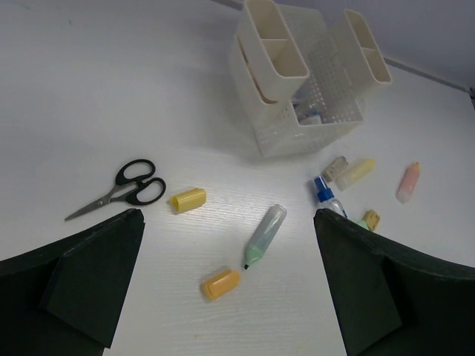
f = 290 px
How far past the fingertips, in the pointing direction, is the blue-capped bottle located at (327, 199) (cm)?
17.3 cm
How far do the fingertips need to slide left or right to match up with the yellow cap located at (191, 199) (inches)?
left 2.1 in
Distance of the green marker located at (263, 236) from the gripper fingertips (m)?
0.249 m
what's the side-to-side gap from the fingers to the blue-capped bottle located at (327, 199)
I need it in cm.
right 13.9 cm
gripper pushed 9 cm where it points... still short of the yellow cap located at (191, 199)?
yes
